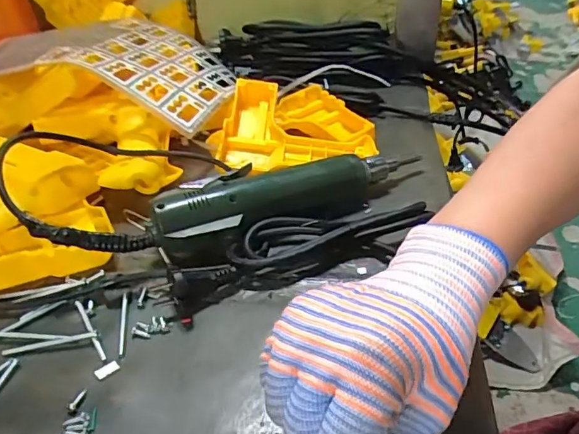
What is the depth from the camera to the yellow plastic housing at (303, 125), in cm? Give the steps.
Edge pixels: (209, 137), (378, 153)
True span across the view ≈ 17.6 cm
Span in the image = √((378 − 209)² + (153 − 137)²) = 170 px
Focal length ≈ 490 px
Depth = focal length × true span / span in the image = 490 × 17.6 / 170 = 50.7 cm
